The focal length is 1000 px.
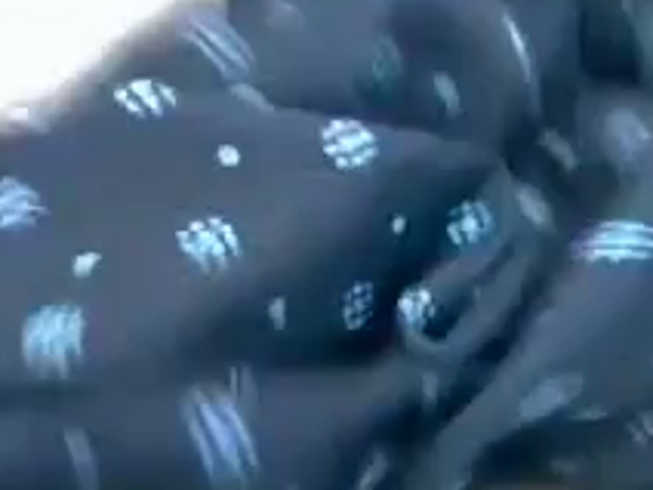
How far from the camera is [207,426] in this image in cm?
9.1

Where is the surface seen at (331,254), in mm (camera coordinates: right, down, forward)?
(0, 1, 100)

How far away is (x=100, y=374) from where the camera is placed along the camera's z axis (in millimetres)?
89

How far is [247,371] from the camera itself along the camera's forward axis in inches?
3.75

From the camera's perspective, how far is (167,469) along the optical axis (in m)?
0.089

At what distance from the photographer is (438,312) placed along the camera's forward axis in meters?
0.105

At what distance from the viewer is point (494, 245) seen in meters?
0.108

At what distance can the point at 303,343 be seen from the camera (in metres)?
0.099

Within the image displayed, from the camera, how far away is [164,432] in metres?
0.090

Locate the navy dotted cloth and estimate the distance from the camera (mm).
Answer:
(232,380), 94 mm
